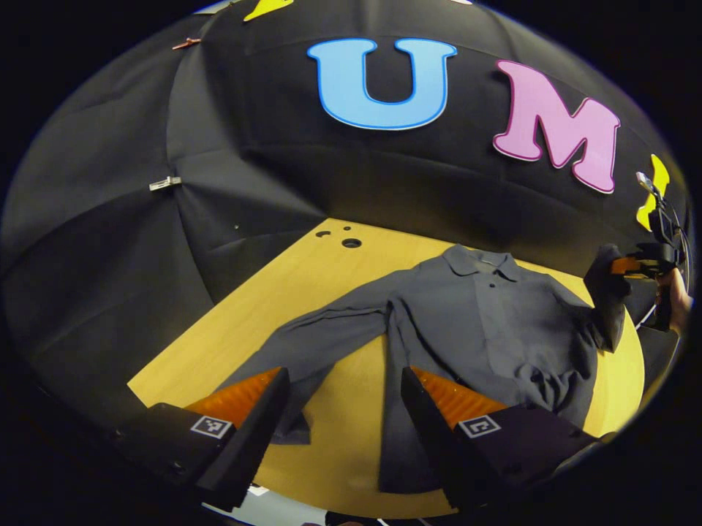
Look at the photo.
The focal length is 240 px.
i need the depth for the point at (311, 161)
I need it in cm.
That's 58.5 cm.
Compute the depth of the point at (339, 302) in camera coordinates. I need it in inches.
About 15.9 in from the camera.
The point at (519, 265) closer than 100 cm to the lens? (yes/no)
Yes.
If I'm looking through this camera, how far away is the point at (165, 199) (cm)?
Depth: 51.0 cm.
